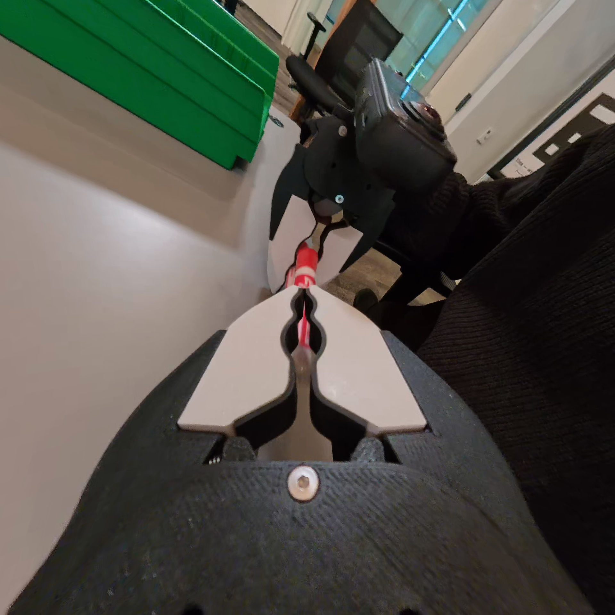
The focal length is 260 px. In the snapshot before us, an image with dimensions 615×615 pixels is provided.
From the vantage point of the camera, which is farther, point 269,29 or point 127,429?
point 269,29

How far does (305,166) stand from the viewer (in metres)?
0.183

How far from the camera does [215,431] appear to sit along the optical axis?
2.49 inches

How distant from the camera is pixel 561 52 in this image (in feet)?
6.862

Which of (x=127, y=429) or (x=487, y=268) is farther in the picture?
(x=487, y=268)

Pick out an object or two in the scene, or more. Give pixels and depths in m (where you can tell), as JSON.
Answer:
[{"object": "pale table", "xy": [100, 266], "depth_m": 0.181}, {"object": "green bin", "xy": [150, 66], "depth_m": 0.252}, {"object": "red marker", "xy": [304, 329]}, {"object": "black office chair", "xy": [309, 76], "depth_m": 1.910}, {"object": "dark knit sleeve", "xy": [532, 299], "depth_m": 0.242}]

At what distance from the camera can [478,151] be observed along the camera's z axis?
2.669 metres

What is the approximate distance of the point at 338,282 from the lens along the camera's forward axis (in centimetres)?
168.4

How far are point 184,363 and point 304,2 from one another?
6.219 metres

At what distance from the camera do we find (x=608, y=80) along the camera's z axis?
1.903 feet

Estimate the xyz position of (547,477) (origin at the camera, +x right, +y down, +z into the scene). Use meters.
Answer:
(0.179, 0.127, 0.192)

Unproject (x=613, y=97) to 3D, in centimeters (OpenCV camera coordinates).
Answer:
(68.4, -46.9, 57.7)

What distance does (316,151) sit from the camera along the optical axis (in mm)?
179

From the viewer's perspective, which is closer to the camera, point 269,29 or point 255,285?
point 255,285

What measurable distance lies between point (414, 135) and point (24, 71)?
359mm

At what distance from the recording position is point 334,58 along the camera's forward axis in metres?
2.073

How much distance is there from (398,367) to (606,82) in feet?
3.192

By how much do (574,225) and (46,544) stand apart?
0.406 metres
